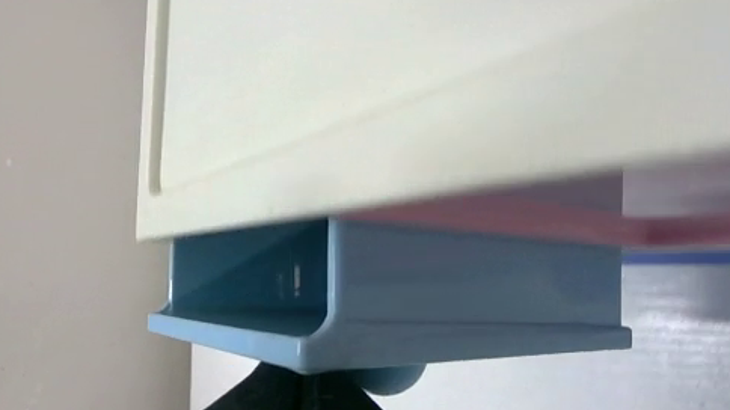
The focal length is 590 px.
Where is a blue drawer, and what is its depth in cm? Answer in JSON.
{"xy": [439, 306], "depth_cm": 10.9}
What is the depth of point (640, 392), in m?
0.197
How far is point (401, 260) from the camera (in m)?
0.104
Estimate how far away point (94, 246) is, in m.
0.601
